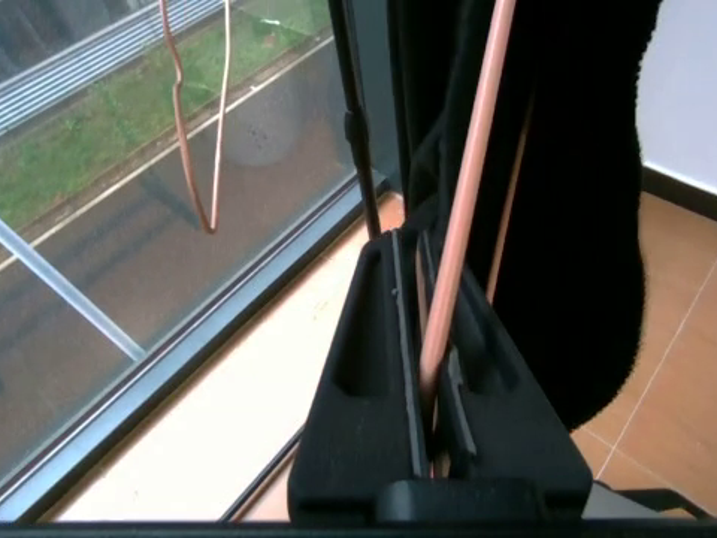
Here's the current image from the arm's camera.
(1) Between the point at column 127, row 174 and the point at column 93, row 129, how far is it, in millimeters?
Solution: Just about 121 mm.
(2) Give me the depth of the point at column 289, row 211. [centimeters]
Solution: Maybe 149.9 cm.
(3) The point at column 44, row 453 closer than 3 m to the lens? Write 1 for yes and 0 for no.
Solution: 1
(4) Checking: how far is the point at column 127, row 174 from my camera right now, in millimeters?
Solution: Depth: 1027 mm.
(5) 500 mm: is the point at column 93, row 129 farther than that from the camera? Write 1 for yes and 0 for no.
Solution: 1
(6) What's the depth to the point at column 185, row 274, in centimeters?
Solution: Depth: 129.5 cm.
